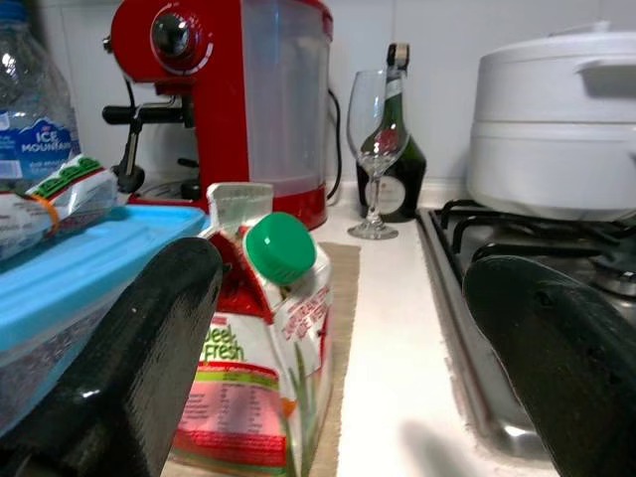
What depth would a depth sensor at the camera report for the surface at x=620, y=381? ~5.7 cm.
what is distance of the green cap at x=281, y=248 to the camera ~15.3 cm.
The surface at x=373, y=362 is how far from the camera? ~23.7 cm.
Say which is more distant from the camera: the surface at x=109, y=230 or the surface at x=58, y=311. The surface at x=109, y=230.
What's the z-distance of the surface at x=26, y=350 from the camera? ~12.4 cm.
